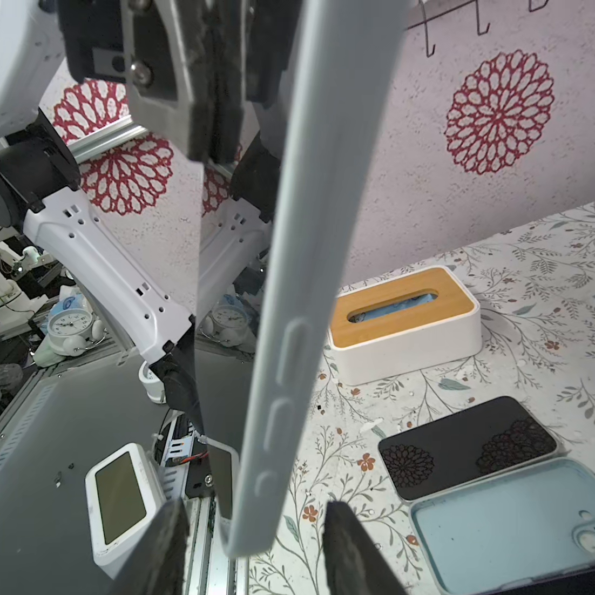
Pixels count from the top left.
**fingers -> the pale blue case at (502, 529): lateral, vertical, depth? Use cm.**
20.2 right, 19.1 down and 13.2 forward

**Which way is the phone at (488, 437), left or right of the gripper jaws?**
right

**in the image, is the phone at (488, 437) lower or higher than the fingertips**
higher

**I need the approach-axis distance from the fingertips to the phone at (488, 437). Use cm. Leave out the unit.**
20.8

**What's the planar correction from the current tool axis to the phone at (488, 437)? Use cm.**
22.6 right and 16.9 down

